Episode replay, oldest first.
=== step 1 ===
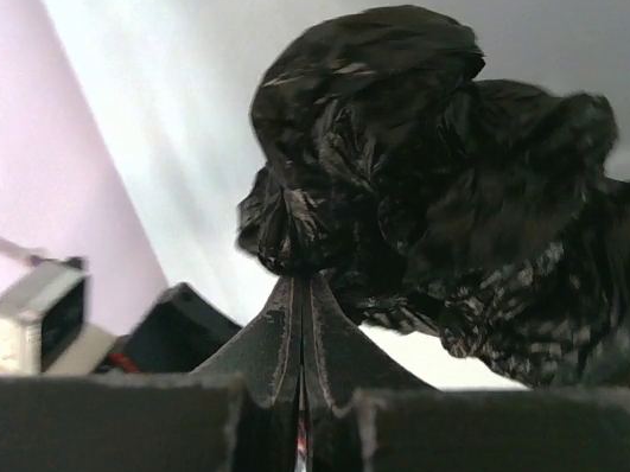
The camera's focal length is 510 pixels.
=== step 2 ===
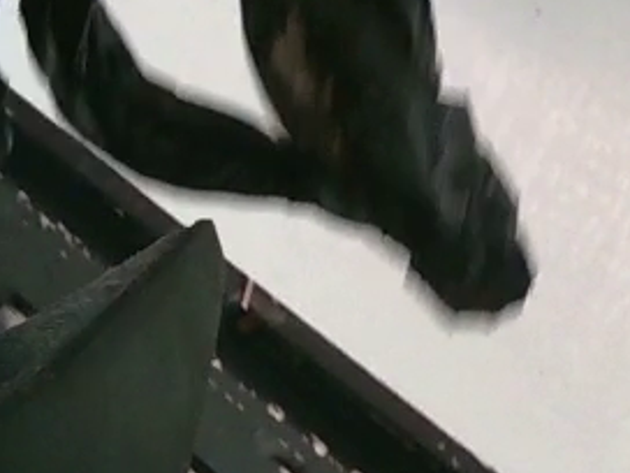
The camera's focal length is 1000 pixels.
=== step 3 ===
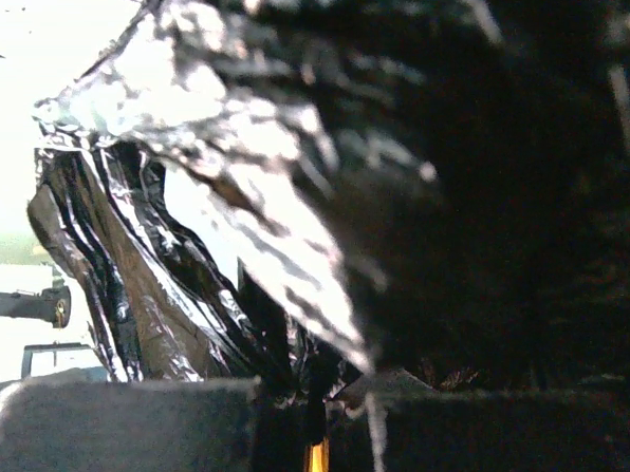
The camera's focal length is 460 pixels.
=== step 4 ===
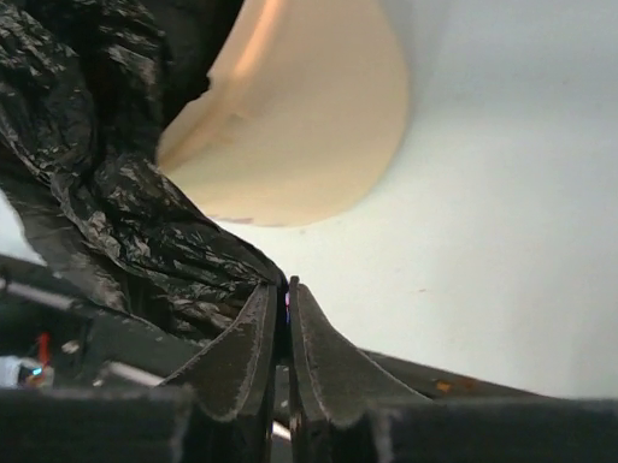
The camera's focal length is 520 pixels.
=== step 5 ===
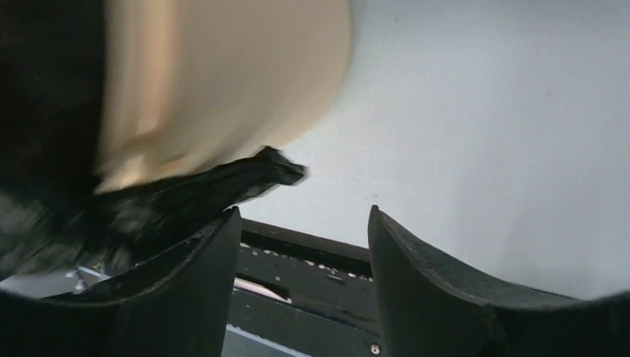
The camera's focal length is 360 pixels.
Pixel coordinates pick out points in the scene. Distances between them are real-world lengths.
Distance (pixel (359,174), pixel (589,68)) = 7 in
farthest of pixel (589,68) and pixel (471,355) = pixel (589,68)
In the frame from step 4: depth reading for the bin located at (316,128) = 12 in
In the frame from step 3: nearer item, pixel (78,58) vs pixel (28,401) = pixel (28,401)
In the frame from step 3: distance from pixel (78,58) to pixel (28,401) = 18 in
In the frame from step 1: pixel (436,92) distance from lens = 5 in
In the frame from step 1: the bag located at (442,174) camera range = 5 in
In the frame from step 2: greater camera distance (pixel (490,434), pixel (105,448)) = pixel (490,434)
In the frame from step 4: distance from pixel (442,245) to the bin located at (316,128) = 6 in
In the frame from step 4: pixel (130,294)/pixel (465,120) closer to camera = pixel (130,294)
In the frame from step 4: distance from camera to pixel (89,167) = 6 in
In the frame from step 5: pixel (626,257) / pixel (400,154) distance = 7 in
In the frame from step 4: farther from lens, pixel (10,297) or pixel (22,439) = pixel (10,297)
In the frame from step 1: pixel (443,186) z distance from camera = 5 in
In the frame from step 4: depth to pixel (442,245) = 16 in
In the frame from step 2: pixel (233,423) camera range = 13 in
